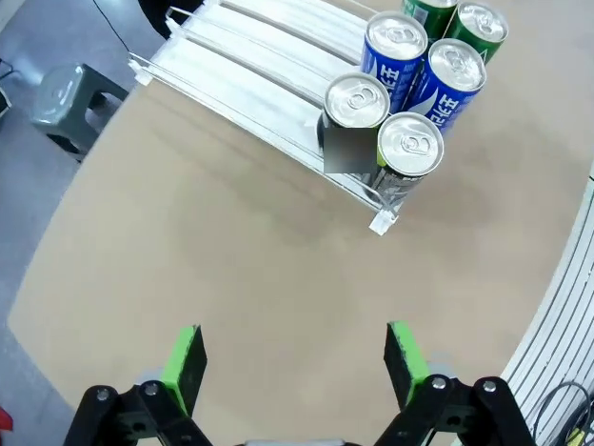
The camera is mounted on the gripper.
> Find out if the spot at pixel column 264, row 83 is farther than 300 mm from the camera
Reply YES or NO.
YES
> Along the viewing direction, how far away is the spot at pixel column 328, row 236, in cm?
It's 36.6 cm away.
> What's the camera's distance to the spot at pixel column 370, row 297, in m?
Somewhere near 0.354 m.
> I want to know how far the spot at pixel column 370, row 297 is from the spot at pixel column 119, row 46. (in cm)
Around 183.9 cm.
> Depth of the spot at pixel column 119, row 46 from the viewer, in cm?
The spot at pixel column 119, row 46 sits about 148.7 cm away.
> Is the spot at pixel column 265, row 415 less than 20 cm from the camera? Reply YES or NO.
NO
